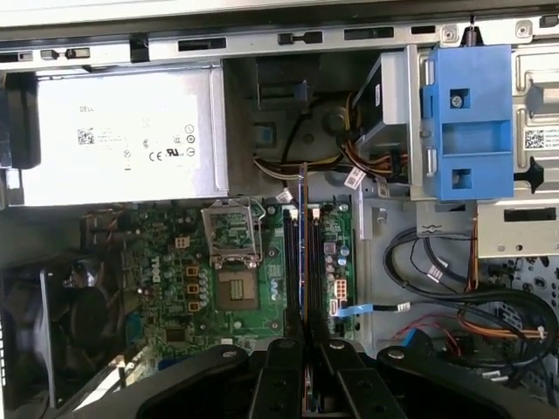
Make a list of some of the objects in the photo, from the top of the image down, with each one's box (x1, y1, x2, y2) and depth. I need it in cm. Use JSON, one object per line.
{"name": "blue plastic bracket", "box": [423, 45, 514, 201], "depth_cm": 18.6}
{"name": "green motherboard", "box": [127, 199, 355, 368], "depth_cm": 35.2}
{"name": "black cable bundle", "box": [383, 229, 559, 369], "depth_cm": 32.5}
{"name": "black cable bundle", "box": [423, 237, 467, 285], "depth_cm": 32.1}
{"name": "black cooling fan", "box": [2, 257, 125, 409], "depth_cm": 23.4}

